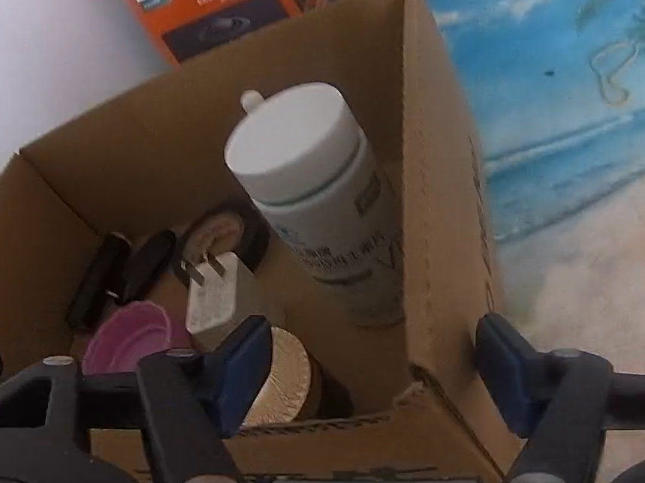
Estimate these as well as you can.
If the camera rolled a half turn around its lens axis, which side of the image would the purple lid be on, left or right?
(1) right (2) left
(1) right
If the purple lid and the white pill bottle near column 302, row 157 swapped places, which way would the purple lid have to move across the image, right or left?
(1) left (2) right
(2) right
